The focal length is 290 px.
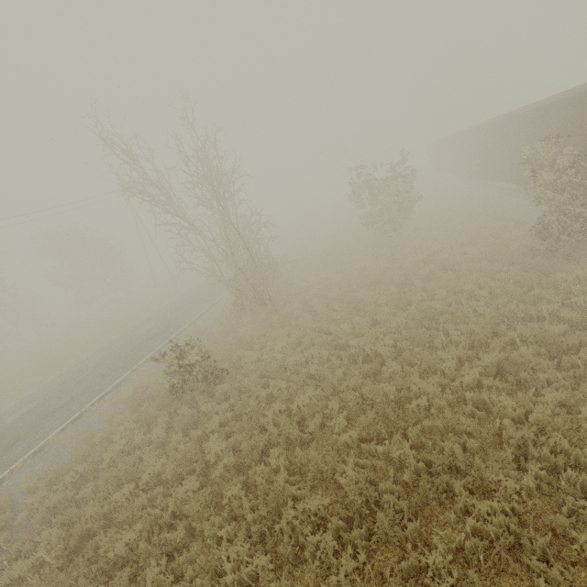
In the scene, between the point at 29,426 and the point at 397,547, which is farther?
the point at 29,426

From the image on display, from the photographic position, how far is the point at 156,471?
7449 millimetres

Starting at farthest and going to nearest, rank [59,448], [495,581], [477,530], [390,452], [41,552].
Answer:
[59,448], [41,552], [390,452], [477,530], [495,581]

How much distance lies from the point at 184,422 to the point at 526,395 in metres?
8.83

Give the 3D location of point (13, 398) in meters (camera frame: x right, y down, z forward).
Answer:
(-16.44, 6.16, 17.22)

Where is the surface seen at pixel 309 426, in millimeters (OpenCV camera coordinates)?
(380, 3156, 6941)

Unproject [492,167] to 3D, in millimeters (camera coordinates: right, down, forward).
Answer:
(13669, -8681, 20203)

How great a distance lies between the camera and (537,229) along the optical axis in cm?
1087

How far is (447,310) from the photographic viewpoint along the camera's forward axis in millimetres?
10156

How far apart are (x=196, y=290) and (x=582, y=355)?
2609 centimetres

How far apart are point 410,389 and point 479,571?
3611mm

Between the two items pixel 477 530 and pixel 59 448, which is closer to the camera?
pixel 477 530

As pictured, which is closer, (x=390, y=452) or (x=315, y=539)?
(x=315, y=539)

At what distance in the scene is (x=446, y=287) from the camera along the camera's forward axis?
11398mm

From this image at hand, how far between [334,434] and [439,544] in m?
3.24

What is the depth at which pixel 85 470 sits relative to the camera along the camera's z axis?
8.56m

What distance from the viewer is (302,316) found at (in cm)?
1354

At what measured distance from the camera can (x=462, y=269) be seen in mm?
12500

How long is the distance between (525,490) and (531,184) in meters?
9.79

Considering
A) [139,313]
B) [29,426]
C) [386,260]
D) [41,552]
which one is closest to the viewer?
[41,552]

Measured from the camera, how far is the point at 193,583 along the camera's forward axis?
5082 millimetres

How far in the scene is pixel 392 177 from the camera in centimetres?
1875
